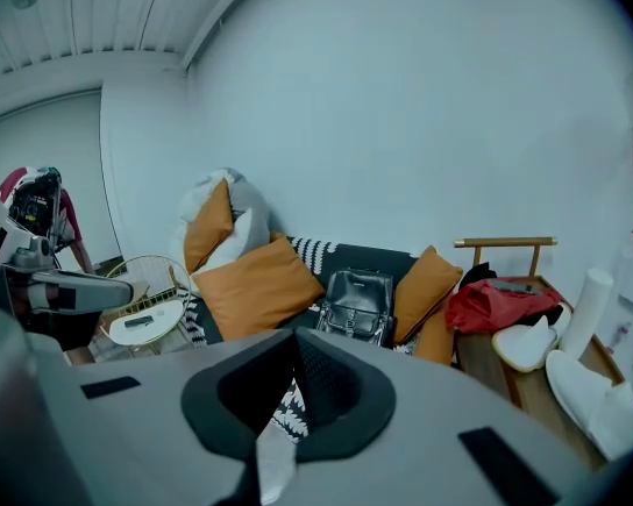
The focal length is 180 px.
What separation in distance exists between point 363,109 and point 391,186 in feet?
1.17

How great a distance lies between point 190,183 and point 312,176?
1.67 m

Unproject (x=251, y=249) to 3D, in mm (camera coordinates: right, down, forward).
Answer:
(-319, -15, 831)

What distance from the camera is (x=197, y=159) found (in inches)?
66.28

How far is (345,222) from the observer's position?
0.86 metres

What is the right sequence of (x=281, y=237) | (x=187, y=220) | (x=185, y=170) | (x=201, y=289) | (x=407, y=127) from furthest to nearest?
1. (x=185, y=170)
2. (x=187, y=220)
3. (x=281, y=237)
4. (x=201, y=289)
5. (x=407, y=127)

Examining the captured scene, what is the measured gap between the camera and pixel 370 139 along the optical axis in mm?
651

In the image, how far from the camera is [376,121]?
2.000ft

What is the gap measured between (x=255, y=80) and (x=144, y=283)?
1773 millimetres

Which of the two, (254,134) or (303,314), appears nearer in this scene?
(303,314)

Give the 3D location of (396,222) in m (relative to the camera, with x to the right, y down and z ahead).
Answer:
(0.340, -0.125, 0.718)

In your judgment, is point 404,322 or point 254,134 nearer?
point 404,322

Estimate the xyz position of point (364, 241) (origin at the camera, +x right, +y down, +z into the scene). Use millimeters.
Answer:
(231, -54, 832)

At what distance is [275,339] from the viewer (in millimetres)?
97

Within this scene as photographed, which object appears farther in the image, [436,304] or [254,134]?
[254,134]

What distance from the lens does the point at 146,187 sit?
4.187 feet

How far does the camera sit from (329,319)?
63.4 cm

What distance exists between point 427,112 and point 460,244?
48.8 centimetres

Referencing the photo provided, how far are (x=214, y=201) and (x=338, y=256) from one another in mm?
721

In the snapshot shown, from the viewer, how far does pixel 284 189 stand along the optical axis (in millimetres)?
1019

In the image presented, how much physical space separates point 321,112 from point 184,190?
1763 millimetres

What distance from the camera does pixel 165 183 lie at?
142.3 centimetres

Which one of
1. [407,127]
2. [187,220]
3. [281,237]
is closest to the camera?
[407,127]
